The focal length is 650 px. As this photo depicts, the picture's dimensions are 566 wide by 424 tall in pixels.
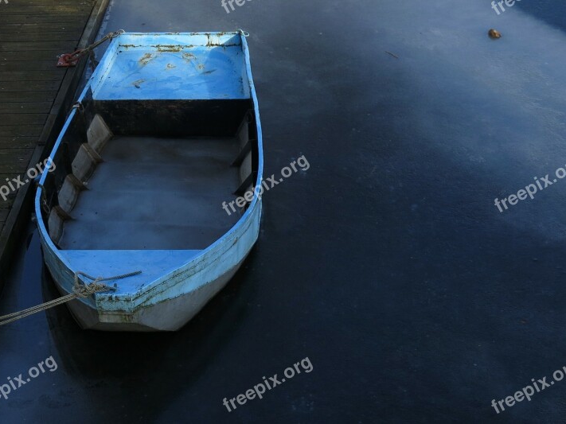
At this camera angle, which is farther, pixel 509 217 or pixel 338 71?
pixel 338 71

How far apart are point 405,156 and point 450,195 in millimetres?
832

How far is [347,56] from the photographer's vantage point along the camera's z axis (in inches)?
381

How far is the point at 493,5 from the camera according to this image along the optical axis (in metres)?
11.0

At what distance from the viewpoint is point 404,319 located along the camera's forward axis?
6172 millimetres

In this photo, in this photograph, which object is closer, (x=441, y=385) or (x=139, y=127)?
(x=441, y=385)

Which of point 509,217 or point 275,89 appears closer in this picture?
point 509,217

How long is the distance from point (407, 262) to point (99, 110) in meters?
3.88

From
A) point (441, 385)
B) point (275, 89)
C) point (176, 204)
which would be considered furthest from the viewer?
point (275, 89)

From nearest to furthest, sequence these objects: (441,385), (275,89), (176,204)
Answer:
(441,385), (176,204), (275,89)

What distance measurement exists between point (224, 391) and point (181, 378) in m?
0.40

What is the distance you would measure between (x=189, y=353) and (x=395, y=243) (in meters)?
2.50

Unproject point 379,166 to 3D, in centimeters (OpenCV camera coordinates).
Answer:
(117, -55, 784)

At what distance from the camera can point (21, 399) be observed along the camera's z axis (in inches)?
215

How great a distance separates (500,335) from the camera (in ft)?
19.9

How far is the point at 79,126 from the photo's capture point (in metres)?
6.92

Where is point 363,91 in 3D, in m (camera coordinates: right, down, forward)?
(1.13, -1.68, 9.05)

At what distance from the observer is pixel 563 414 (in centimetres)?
551

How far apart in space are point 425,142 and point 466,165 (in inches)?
24.9

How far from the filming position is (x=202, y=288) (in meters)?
5.81

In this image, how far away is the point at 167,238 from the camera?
247 inches

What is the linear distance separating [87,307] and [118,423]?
3.25 ft

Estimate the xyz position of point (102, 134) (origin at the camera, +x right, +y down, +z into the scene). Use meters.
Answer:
(-2.09, -0.89, 7.49)
